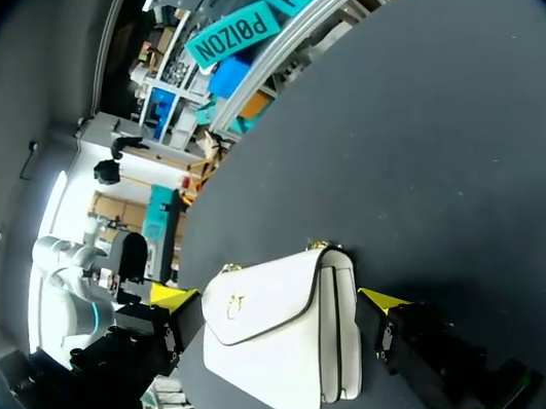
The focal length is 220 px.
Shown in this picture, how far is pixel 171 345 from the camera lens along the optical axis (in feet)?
0.228

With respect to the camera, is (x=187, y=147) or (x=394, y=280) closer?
(x=394, y=280)

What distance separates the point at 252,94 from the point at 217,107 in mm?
290

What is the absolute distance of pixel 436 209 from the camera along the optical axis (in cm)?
12.8

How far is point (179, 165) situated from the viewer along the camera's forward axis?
11.186ft

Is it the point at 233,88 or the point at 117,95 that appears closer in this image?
the point at 233,88

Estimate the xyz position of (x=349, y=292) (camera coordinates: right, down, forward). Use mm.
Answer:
(61, 71, 158)

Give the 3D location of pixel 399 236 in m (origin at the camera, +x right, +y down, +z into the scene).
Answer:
(0.099, 0.025, 0.149)

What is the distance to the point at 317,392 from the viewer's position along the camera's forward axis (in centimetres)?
10.3

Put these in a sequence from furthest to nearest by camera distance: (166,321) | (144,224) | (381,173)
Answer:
(144,224), (381,173), (166,321)

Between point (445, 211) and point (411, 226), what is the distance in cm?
3.1

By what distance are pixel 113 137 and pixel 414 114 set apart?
13.263 feet

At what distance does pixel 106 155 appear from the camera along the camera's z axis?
9.148 feet

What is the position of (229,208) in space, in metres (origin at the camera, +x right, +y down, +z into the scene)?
(-0.090, 0.007, 0.450)

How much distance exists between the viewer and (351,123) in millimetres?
227

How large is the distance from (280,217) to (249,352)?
17.6cm

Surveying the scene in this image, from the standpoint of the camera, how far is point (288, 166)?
0.309 m

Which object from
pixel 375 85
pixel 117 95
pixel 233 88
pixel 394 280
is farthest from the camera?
pixel 117 95

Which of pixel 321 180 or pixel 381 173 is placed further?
pixel 321 180

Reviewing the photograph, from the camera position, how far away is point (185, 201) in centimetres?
154.9

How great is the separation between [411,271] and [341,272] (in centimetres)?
5.7

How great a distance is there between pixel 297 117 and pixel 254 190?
14.4 cm

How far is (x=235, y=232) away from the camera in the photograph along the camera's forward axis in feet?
1.295
